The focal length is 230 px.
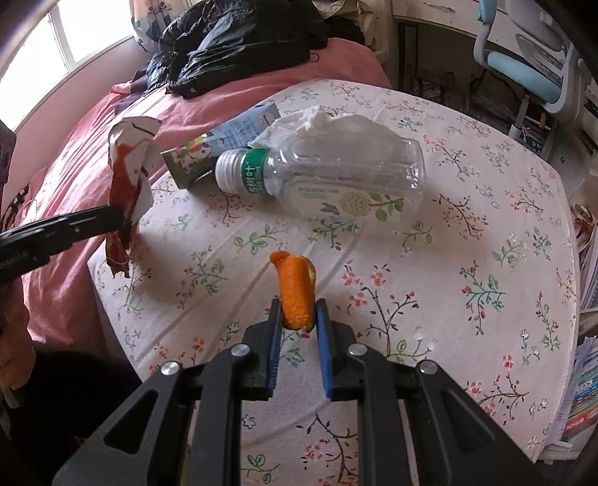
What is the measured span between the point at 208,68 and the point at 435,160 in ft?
1.387

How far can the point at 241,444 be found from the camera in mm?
99

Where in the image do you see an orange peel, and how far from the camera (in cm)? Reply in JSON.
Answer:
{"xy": [295, 288], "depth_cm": 11.4}

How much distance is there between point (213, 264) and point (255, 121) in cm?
13.8

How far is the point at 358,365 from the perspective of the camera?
0.072m

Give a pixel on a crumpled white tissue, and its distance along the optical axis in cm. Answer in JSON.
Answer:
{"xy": [329, 123], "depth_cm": 12.4}

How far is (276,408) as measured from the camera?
0.112 metres

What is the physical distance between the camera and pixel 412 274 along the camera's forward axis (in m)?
0.145

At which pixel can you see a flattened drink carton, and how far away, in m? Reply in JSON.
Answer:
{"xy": [224, 142], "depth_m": 0.191}

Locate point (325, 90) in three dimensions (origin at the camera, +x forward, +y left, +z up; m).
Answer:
(0.319, -0.045, 0.272)

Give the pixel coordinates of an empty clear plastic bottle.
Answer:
(336, 180)

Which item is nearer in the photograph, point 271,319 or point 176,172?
point 271,319

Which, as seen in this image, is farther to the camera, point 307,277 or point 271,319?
point 307,277

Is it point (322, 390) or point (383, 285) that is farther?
point (383, 285)

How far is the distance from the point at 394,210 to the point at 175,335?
0.583ft

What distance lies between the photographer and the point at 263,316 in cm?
14.6

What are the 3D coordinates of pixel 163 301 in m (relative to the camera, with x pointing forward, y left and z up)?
(0.160, 0.110, -0.041)

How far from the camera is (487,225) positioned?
5.94 inches

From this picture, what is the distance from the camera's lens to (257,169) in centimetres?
16.3

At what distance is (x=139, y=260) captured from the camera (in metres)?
0.187

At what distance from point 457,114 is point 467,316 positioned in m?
0.313
